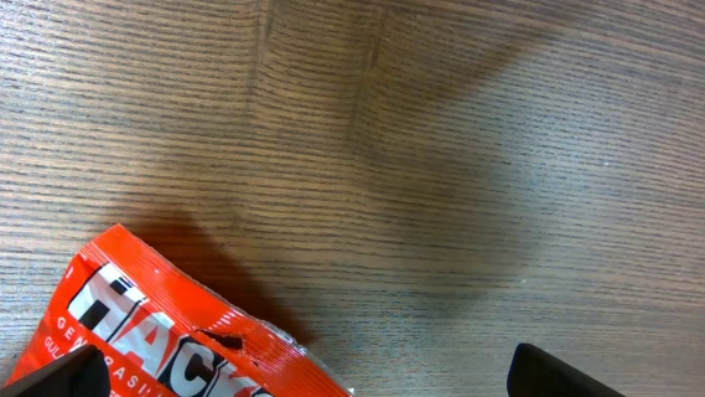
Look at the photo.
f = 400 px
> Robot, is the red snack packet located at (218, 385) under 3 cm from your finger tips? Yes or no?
No.
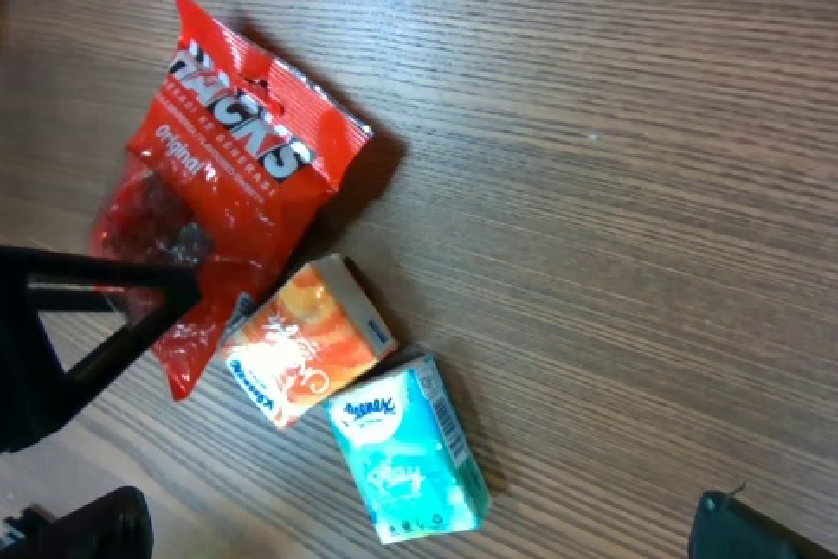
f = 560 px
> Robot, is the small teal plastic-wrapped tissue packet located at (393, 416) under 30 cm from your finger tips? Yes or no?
Yes.
